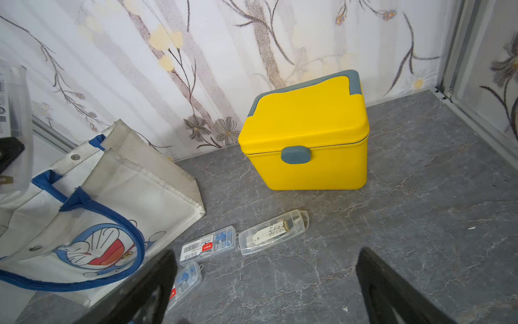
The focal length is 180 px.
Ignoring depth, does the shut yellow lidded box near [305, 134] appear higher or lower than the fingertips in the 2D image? higher
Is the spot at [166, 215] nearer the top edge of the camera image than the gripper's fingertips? yes
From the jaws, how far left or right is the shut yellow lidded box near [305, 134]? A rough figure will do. 6 centimetres to the right
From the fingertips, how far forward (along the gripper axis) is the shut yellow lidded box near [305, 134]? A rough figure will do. 19 centimetres
